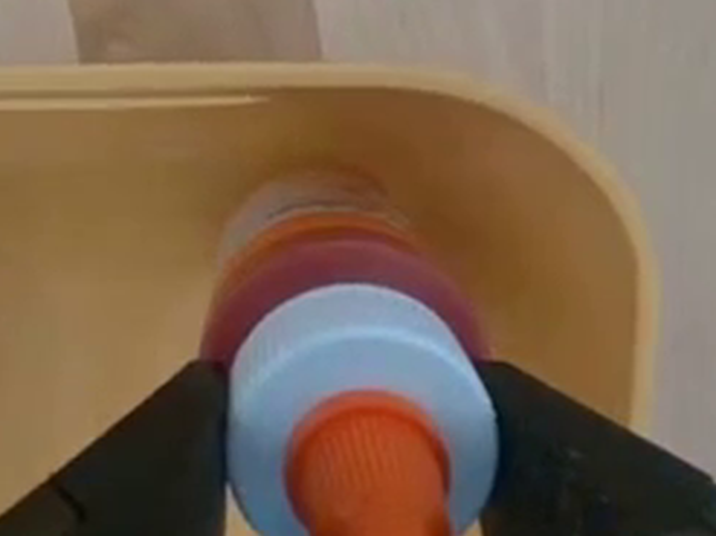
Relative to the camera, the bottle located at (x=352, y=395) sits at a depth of 9.0cm.
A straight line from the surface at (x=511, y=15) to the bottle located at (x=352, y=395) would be 12.9cm long.
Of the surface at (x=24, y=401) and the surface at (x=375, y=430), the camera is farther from the surface at (x=24, y=401).
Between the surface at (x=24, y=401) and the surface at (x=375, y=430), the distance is 12.6cm.
